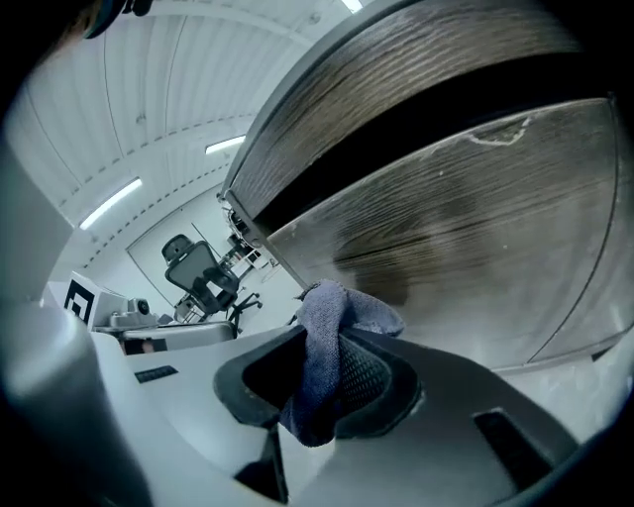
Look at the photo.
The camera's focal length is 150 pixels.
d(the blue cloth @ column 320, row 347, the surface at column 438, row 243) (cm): 11
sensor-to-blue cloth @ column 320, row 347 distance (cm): 9
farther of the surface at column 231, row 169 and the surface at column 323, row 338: surface at column 231, row 169
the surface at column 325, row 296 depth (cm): 11
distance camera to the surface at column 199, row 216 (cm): 324
